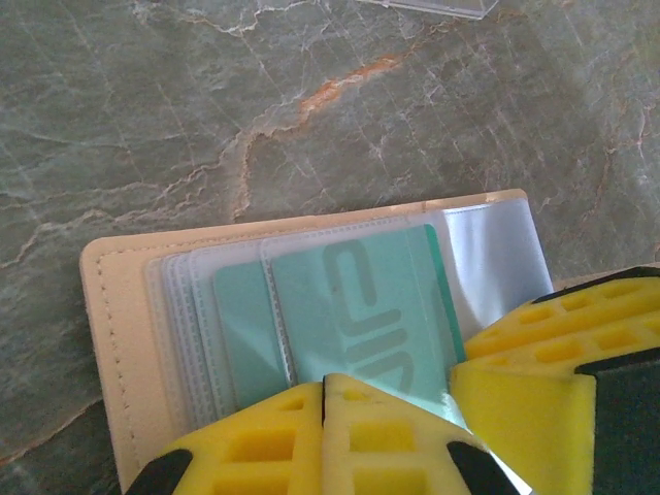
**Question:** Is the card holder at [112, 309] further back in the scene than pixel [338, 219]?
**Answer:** No.

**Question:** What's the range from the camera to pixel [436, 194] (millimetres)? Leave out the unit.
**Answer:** 149

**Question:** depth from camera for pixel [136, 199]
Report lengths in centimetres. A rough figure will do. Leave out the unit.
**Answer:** 10

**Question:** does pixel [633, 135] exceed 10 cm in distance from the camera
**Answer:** Yes.

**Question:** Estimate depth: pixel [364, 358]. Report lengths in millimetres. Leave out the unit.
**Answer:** 108

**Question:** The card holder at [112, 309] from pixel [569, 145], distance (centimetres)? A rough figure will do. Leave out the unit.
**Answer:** 22

